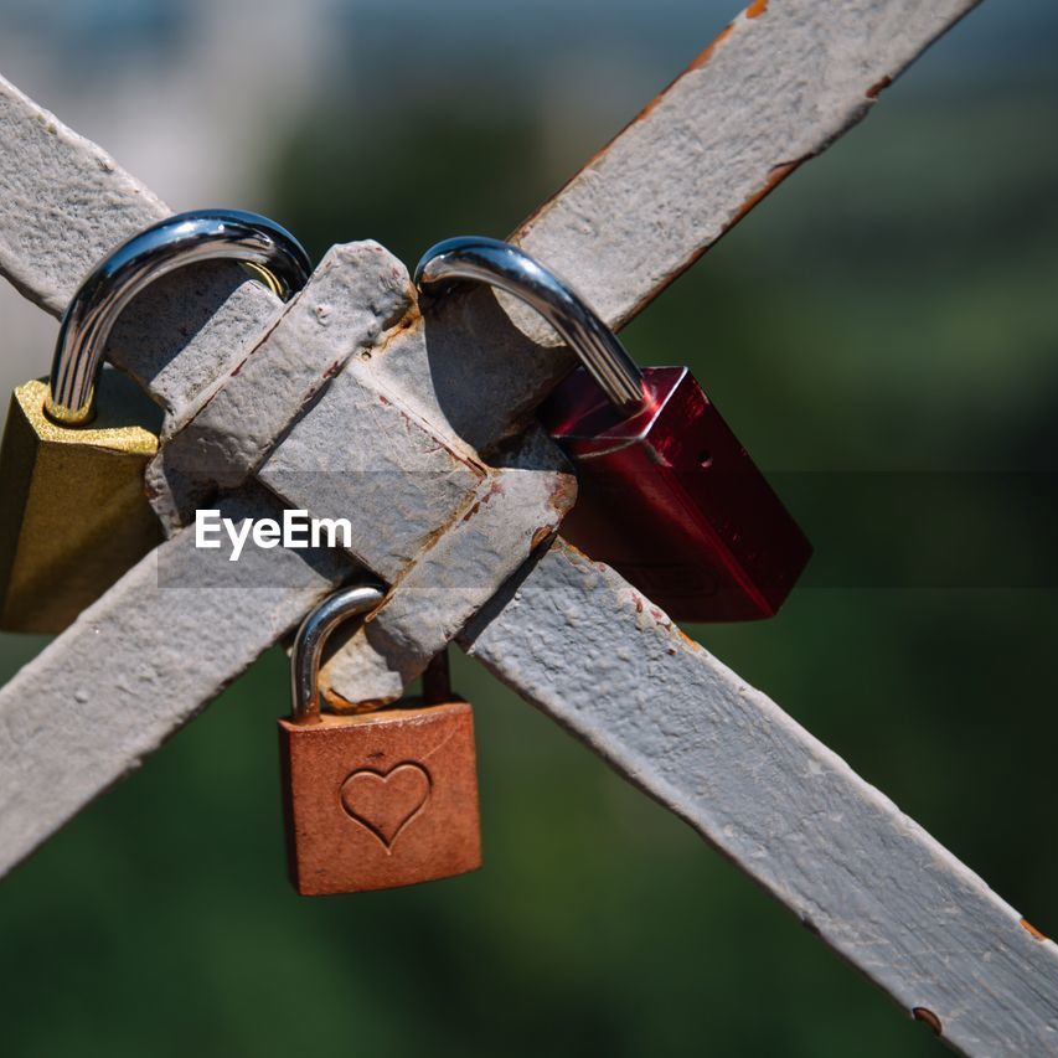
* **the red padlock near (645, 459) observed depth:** 9.3 in
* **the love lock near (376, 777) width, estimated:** 1.0 in
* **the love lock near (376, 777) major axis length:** 1.6 in
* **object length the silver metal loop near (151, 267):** 1.3 in
